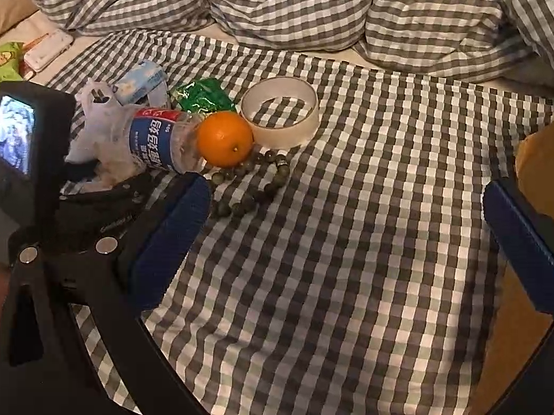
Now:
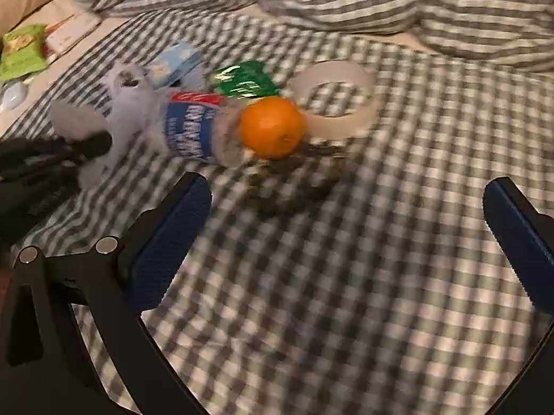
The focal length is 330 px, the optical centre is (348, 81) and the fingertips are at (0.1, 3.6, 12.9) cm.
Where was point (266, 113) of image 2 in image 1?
[219, 126]
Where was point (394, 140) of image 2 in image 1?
[335, 149]
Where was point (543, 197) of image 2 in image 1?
[477, 200]
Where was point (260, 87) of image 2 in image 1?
[214, 103]
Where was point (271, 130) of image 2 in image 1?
[223, 141]
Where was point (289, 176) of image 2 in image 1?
[240, 182]
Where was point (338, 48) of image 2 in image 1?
[286, 65]
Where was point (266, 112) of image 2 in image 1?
[219, 125]
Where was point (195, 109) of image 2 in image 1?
[156, 124]
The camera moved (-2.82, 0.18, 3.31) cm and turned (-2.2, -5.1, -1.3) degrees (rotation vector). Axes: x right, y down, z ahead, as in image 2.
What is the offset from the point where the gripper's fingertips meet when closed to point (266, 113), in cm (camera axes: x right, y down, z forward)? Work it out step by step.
Match in image 1: (219, 126)
Lens distortion: too large to triangulate
Depth ~ 26.2 cm
Right of the camera ~ -6.7 cm
Down from the camera ~ 2.6 cm
Offset = (right, down, depth) - fingertips = (-6.7, 2.6, 26.2) - (0.1, 3.6, 12.9) = (-6.8, -1.0, 13.3) cm
Between the fingers? no
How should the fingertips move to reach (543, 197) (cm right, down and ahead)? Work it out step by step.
Match in image 1: (477, 200)
Lens distortion: too large to triangulate
Depth ~ 23.8 cm
Right of the camera ~ 16.9 cm
Down from the camera ~ 10.1 cm
Offset = (right, down, depth) - fingertips = (16.9, 10.1, 23.8) - (0.1, 3.6, 12.9) = (16.8, 6.5, 10.9) cm
Between the fingers? no
